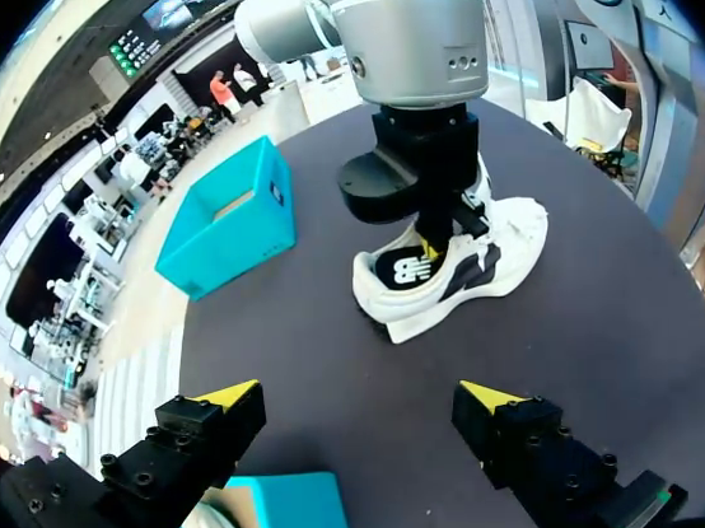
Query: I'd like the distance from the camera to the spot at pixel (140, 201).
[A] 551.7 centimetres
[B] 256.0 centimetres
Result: A
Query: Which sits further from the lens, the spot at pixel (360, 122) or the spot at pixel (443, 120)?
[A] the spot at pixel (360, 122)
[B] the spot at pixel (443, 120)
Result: A
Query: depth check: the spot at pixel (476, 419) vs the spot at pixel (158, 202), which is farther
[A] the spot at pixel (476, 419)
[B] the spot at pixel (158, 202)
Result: B
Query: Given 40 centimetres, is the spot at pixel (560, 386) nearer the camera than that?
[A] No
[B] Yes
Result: B
